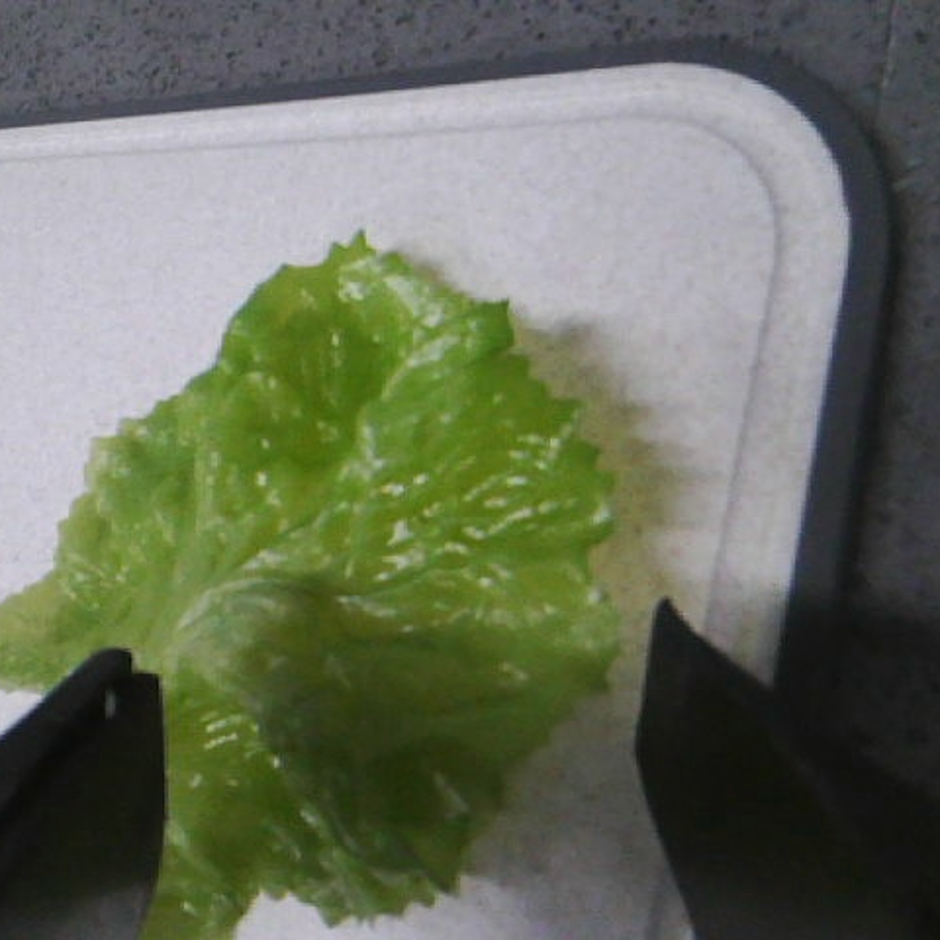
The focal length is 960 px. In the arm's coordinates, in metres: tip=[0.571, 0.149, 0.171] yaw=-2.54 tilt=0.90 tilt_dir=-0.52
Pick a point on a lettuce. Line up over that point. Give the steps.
Lettuce: pixel (343, 568)
Spot straight below the gripper: (478, 733)
Offset right in the image ≈ -0.016 m
Offset up in the image ≈ 0.024 m
Image right, in the arm's axes = (cos(yaw), sin(yaw)) = (cos(-2.54), sin(-2.54)) = (-0.824, -0.566)
Image up, in the arm's axes = (-sin(yaw), cos(yaw)) = (0.566, -0.824)
Move = offset right × image right + offset up × image up = -0.016 × (-0.824, -0.566) + 0.024 × (0.566, -0.824) = (0.027, -0.011) m
Target = tip + move = (0.571, 0.149) + (0.027, -0.011) = (0.598, 0.138) m
Distance to move = √(0.027² + (-0.011)²) = 0.029 m
Lined up to begin with (within 0.02 m)? 0.029 ≥ 0.02, so no
